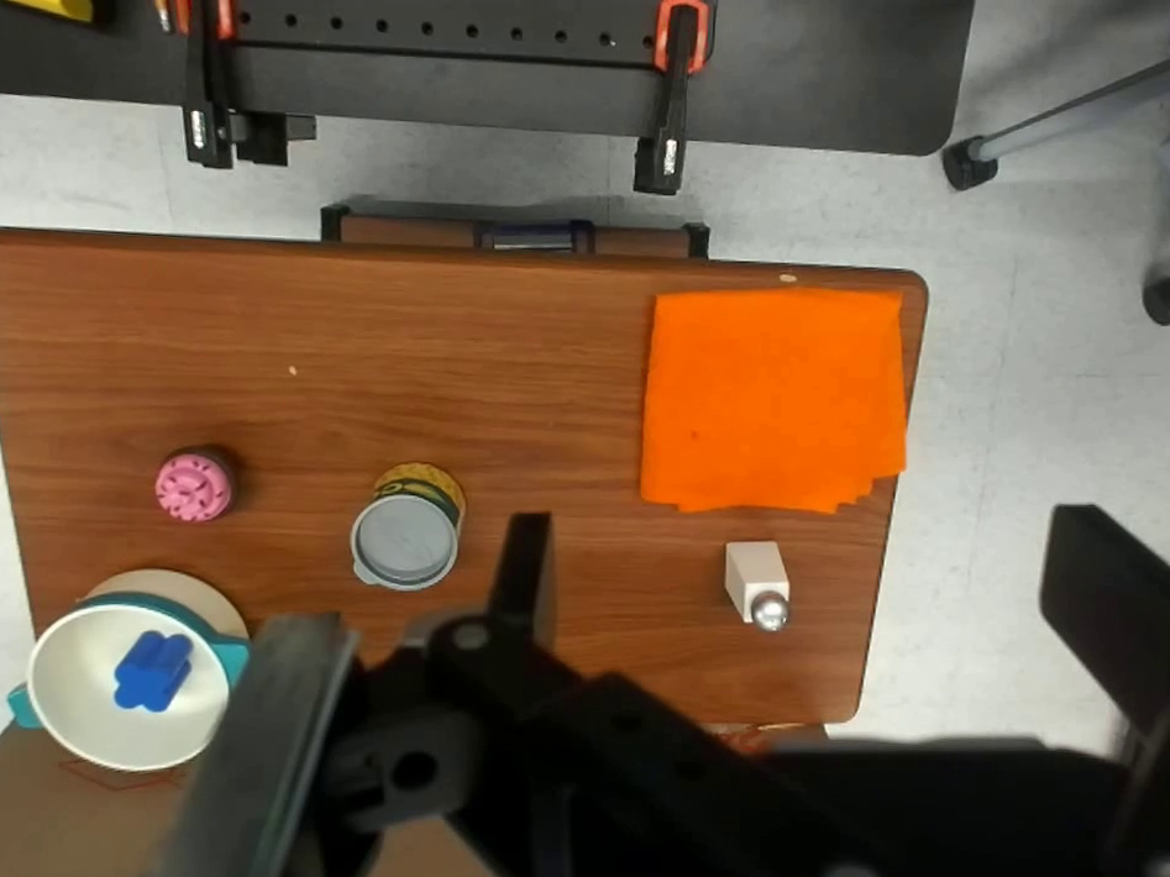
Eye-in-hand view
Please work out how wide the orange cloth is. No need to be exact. 18 centimeters.
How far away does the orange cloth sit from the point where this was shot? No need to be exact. 60 centimeters.
